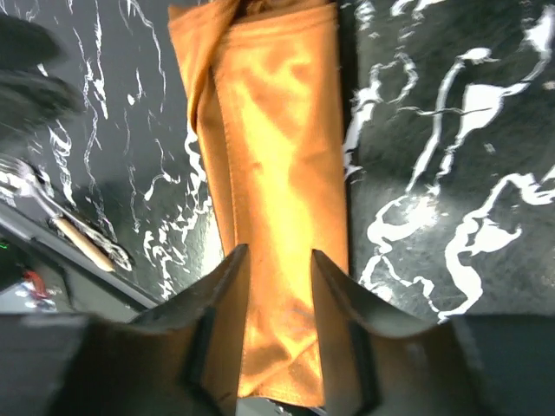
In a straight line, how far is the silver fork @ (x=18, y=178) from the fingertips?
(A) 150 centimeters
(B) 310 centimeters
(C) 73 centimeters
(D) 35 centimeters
D
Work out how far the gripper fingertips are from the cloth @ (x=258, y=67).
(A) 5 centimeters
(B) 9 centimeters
B
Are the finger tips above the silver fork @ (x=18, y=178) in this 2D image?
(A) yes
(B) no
B
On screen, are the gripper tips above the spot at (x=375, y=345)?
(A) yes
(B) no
A
